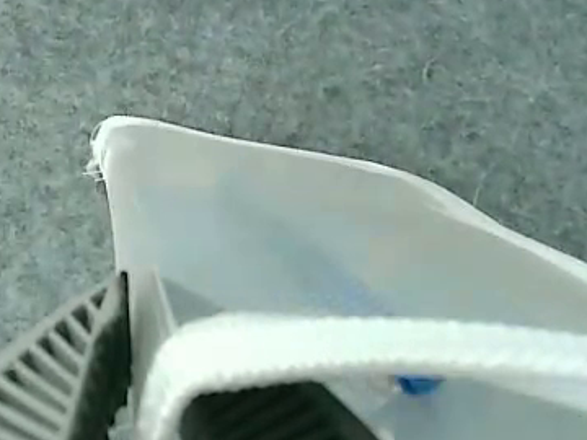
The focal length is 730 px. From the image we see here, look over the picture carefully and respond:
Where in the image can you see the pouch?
(310,230)

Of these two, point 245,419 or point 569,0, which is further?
point 569,0

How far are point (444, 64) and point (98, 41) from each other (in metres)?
0.164

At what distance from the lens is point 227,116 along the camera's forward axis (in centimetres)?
32.8

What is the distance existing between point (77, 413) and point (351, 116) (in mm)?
261

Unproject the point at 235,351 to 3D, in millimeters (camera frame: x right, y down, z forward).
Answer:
(-8, 18, 102)

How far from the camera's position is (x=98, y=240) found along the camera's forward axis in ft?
0.959

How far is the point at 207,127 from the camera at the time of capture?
1.061ft

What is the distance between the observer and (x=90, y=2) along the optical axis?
1.078 feet

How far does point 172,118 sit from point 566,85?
193 mm

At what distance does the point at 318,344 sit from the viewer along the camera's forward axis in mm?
104

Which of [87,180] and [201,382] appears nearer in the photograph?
[201,382]

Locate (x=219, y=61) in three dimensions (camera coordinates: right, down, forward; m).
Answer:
(-0.034, -0.073, 0.335)

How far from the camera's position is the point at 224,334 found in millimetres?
105

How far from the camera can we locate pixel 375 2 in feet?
1.201

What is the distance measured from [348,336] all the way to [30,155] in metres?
0.227

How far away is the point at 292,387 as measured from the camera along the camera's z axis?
0.104m
